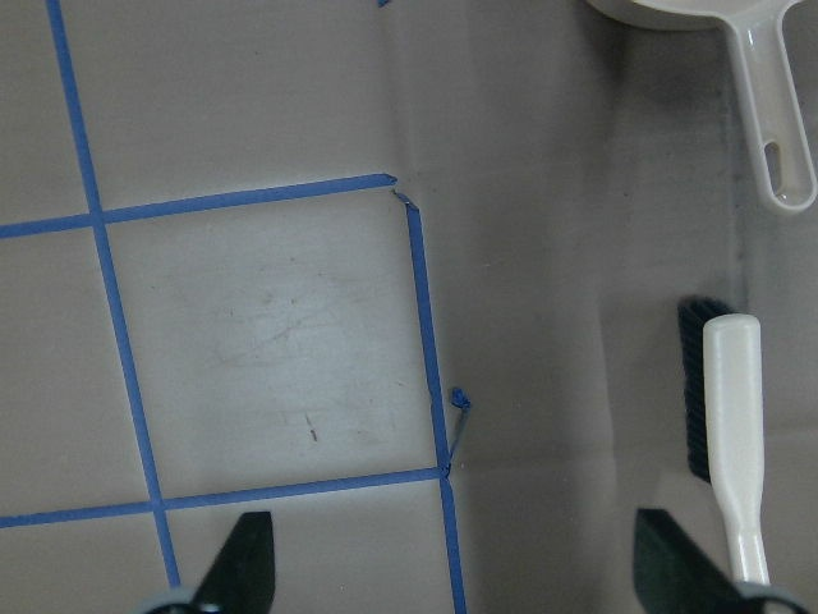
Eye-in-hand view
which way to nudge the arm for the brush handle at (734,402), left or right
right
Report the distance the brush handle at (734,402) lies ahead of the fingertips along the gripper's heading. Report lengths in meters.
0.257 meters
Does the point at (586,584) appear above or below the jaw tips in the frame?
below
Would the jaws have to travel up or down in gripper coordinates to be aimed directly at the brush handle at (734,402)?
down
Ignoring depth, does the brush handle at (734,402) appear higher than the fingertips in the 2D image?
yes
